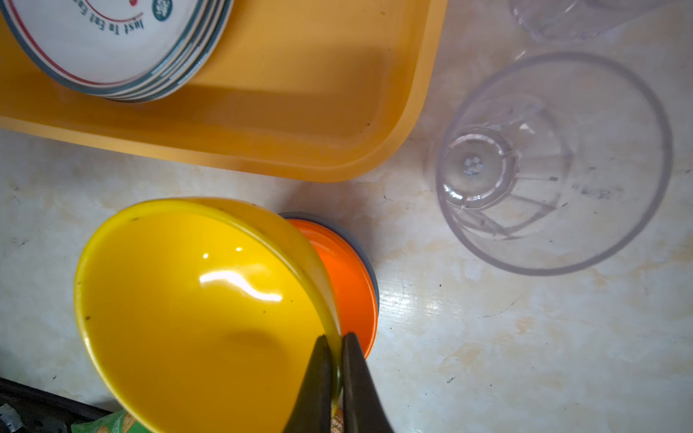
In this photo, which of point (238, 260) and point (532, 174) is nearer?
point (238, 260)

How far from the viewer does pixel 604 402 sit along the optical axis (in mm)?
207

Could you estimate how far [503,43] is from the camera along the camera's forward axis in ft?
0.554

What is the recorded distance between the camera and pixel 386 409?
237 millimetres

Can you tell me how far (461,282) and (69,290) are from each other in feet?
1.363

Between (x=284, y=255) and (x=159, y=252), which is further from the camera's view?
(x=159, y=252)

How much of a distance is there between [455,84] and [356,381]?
187 mm

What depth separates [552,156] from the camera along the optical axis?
0.589ft

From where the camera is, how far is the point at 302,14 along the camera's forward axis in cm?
18.2

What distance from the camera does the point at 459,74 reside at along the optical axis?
0.176m

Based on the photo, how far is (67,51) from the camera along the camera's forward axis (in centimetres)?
18.1

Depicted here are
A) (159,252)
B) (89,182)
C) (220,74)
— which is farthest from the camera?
(89,182)

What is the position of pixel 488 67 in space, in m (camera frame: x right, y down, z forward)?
(0.099, -0.098, 0.173)

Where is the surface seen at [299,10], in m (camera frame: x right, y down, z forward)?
(-0.036, -0.147, 0.182)

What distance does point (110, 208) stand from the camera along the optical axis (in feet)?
0.803

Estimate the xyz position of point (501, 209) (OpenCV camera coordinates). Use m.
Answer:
(0.116, -0.005, 0.192)

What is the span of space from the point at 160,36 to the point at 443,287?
0.282m

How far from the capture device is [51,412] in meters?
0.304

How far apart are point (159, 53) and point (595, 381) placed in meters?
0.399

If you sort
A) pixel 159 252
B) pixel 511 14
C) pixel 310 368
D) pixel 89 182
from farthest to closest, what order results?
pixel 89 182 > pixel 511 14 > pixel 159 252 > pixel 310 368

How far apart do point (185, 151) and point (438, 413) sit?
0.922 ft

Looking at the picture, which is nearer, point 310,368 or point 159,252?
point 310,368

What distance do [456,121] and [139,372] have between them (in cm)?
23.3
